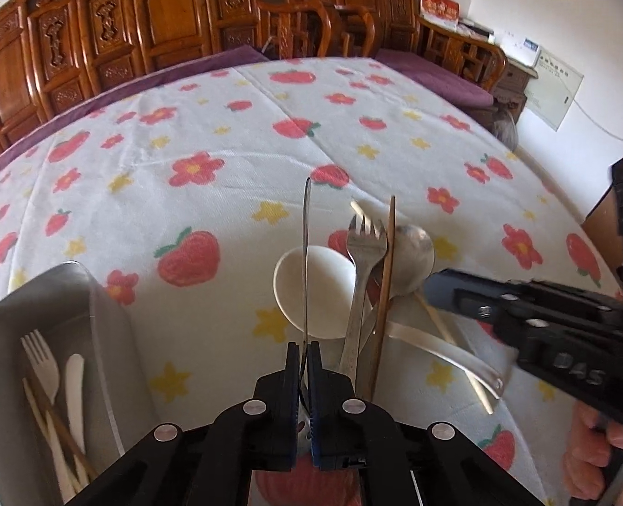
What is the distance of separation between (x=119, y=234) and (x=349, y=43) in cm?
82.0

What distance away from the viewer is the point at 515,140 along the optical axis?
1306 mm

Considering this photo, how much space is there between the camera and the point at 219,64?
76.7 centimetres

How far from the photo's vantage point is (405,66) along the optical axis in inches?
32.73

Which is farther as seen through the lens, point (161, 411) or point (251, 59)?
point (251, 59)

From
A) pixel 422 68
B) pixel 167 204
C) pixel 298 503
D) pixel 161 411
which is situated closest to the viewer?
pixel 298 503

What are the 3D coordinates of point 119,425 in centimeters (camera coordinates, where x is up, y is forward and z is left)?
(-6.9, 8.1, 7.9)

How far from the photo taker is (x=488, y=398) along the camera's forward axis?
14.3 centimetres

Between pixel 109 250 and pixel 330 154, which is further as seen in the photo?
pixel 330 154

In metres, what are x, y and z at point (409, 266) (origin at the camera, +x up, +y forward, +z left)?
(-0.008, 0.180, -0.064)

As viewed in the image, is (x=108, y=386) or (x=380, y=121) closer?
(x=108, y=386)

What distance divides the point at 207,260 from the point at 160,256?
0.04 metres

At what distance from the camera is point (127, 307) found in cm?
16.6

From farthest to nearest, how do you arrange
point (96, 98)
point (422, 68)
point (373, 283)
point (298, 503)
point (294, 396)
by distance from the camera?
point (422, 68), point (96, 98), point (373, 283), point (298, 503), point (294, 396)

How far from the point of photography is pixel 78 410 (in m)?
0.11

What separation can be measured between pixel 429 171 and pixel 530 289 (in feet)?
0.62

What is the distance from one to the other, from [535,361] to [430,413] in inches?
3.41

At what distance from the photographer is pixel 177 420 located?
0.13 metres

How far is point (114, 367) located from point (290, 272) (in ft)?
0.35

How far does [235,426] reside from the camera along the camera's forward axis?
6.5cm

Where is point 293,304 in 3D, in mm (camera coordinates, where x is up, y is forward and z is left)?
(-28, 157, 10)

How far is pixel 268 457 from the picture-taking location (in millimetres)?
60

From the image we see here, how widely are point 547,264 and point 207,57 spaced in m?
1.15
